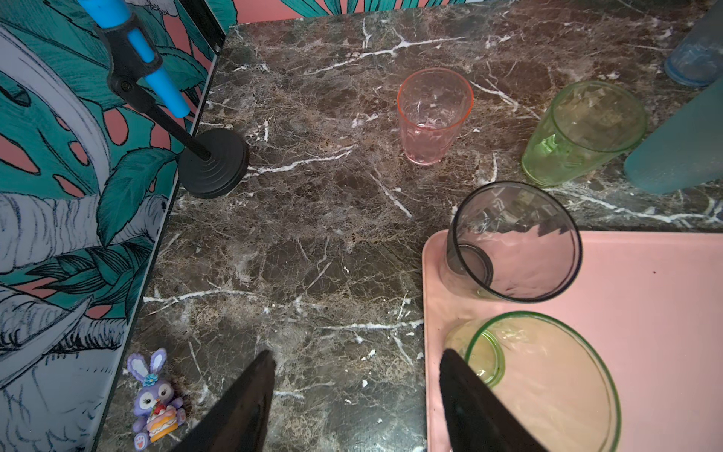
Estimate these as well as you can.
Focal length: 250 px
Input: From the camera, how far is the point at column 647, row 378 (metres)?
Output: roughly 0.252 m
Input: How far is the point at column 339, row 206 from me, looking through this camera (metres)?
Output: roughly 0.362 m
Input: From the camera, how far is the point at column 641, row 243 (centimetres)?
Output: roughly 29.0 cm
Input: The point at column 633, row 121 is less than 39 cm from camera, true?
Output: yes
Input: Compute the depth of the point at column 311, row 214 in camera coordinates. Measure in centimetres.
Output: roughly 36.4 cm
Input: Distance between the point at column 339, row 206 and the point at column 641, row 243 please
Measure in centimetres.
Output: roughly 36.1 cm
